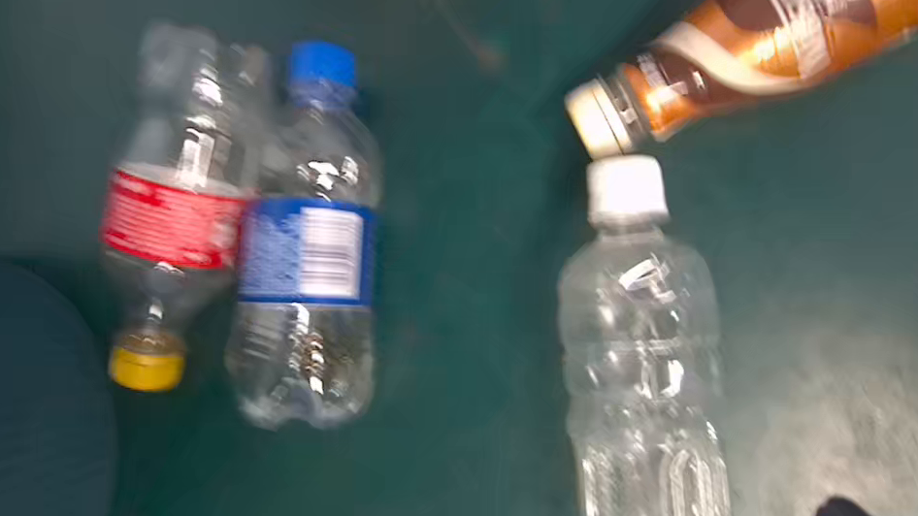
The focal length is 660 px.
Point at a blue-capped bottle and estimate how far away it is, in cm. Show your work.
Pixel: (300, 349)
Endpoints: (242, 233), (375, 238)
Size in pixels = √((375 - 242)² + (238 - 233)²) = 133 px
Actual size ≈ 5.5 cm
Depth = focal length · actual size / size in pixels = 660 · 5.5 / 133 = 27.3 cm
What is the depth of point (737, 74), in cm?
26.7
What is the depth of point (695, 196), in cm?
30.6
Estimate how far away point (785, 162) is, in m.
0.304
